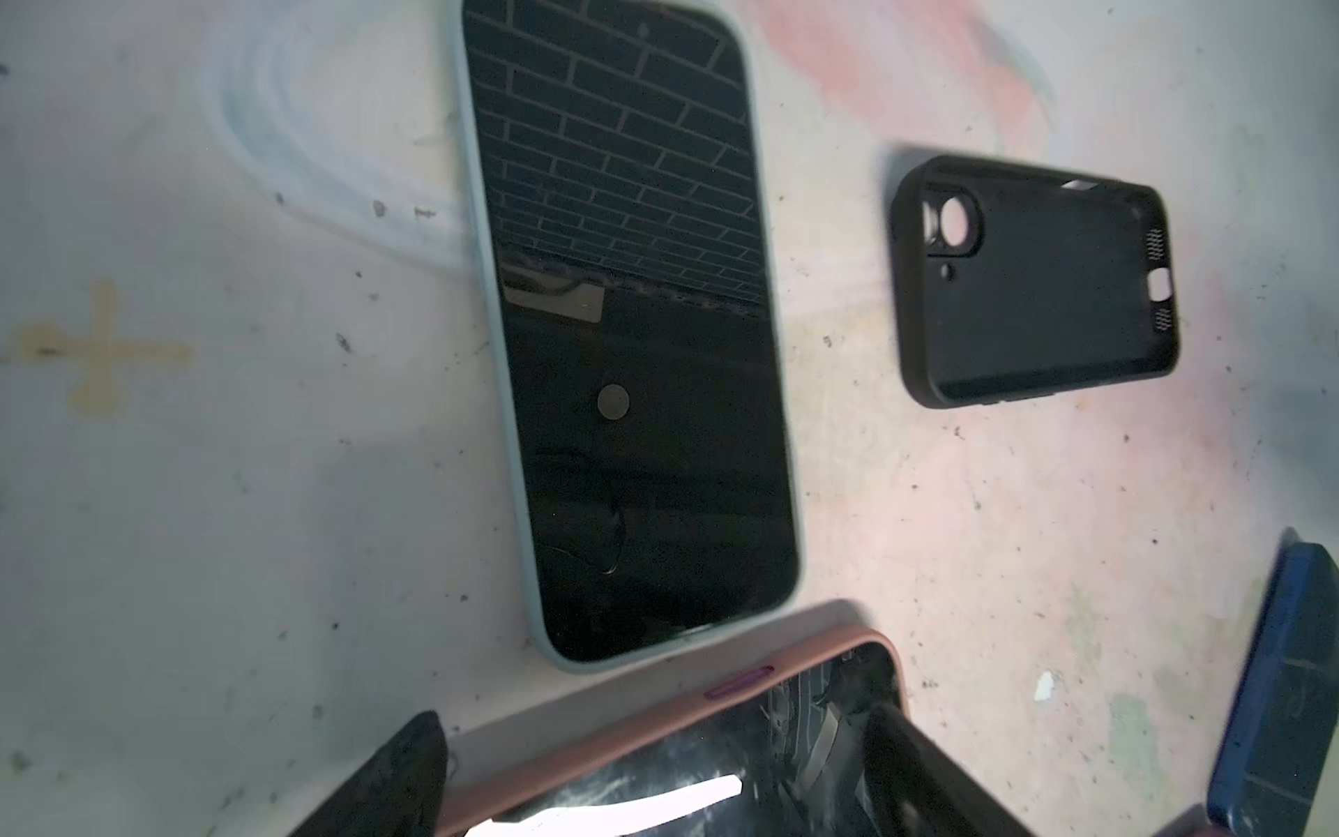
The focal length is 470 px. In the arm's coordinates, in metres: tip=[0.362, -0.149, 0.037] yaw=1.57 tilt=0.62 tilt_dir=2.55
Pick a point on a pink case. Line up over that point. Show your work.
Pink case: at (630, 740)
Where the gripper would land: (609, 679)
Offset right in the image ≈ 0.002 m
Offset up in the image ≈ -0.010 m
Image right, in the arm's axes = (cos(yaw), sin(yaw)) = (cos(1.57), sin(1.57)) = (0.001, 1.000)
Image up, in the arm's axes = (-sin(yaw), cos(yaw)) = (-1.000, 0.001)
Move = offset right × image right + offset up × image up = 0.002 × (0.001, 1.000) + (-0.010) × (-1.000, 0.001) = (0.010, 0.002) m
Target = tip + move = (0.362, -0.149) + (0.010, 0.002) = (0.372, -0.147) m
Length of the move = √(0.010² + 0.002²) = 0.010 m
Lined up before the move (within 0.02 m)? 0.010 < 0.02, so yes
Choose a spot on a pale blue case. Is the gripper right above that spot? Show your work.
Pale blue case: at (623, 326)
Where the gripper would land: (609, 679)
Offset right in the image ≈ 0.000 m
Offset up in the image ≈ 0.081 m
Image right, in the arm's axes = (cos(yaw), sin(yaw)) = (cos(1.57), sin(1.57)) = (0.001, 1.000)
Image up, in the arm's axes = (-sin(yaw), cos(yaw)) = (-1.000, 0.001)
Move = offset right × image right + offset up × image up = 0.000 × (0.001, 1.000) + 0.081 × (-1.000, 0.001) = (-0.081, 0.000) m
Target = tip + move = (0.362, -0.149) + (-0.081, 0.000) = (0.281, -0.149) m
Length of the move = √((-0.081)² + 0.000²) = 0.081 m
Lined up (within 0.02 m)? 0.081 ≥ 0.02, so no
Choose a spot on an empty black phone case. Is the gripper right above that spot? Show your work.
Empty black phone case: at (1029, 283)
Where the gripper would land: (609, 679)
Offset right in the image ≈ 0.159 m
Offset up in the image ≈ 0.114 m
Image right, in the arm's axes = (cos(yaw), sin(yaw)) = (cos(1.57), sin(1.57)) = (0.001, 1.000)
Image up, in the arm's axes = (-sin(yaw), cos(yaw)) = (-1.000, 0.001)
Move = offset right × image right + offset up × image up = 0.159 × (0.001, 1.000) + 0.114 × (-1.000, 0.001) = (-0.114, 0.159) m
Target = tip + move = (0.362, -0.149) + (-0.114, 0.159) = (0.248, 0.010) m
Length of the move = √((-0.114)² + 0.159²) = 0.196 m
Lined up (within 0.02 m)? 0.196 ≥ 0.02, so no
